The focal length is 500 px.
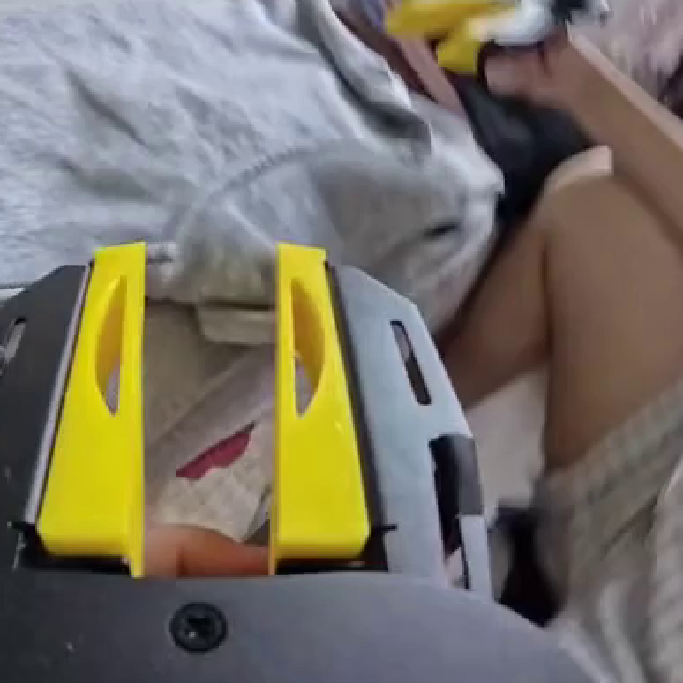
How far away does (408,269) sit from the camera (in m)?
0.415

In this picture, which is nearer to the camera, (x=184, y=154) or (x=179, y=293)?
(x=179, y=293)

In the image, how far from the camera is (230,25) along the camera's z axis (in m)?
0.551

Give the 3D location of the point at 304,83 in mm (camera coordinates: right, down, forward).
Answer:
(-32, -290, 516)

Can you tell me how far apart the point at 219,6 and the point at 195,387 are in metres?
0.602

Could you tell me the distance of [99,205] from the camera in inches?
10.65

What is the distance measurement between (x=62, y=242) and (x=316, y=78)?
41.4 centimetres

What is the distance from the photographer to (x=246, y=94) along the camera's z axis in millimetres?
447

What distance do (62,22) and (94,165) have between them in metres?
0.273

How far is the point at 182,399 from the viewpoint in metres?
0.244

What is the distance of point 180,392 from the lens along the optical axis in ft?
0.804

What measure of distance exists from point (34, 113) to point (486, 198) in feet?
1.613

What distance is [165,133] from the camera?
1.149ft

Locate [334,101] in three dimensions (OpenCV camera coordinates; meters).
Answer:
(0.001, -0.264, 0.516)

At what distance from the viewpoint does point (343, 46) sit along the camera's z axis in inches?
25.19

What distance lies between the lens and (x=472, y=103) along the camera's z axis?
2.206 ft

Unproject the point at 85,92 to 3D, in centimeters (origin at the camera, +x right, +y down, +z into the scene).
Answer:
(-21.2, -20.9, 34.5)

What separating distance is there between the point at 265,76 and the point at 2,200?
35.0 cm

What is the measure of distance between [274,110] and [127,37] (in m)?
0.191
